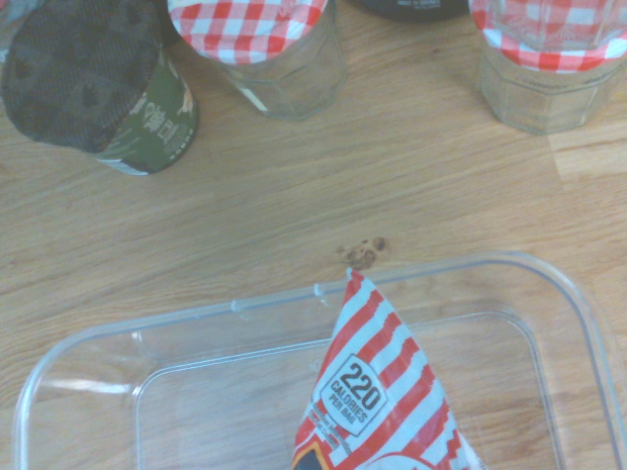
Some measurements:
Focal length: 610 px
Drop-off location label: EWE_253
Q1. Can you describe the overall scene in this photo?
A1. A clear plastic tray holding a striped snack bag sits on a wooden surface. Behind it are glass jars with checkered lids and a green container with a dark top, while part of a dark object shows at the top edge.

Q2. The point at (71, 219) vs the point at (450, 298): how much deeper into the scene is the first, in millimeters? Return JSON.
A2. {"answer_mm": 70}

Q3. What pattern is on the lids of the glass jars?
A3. Red and white checks

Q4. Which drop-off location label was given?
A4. EWE_253

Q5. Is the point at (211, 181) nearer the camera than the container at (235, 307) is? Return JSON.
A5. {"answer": false}

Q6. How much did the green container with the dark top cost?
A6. The photo doesn't show its price, so I can't tell.

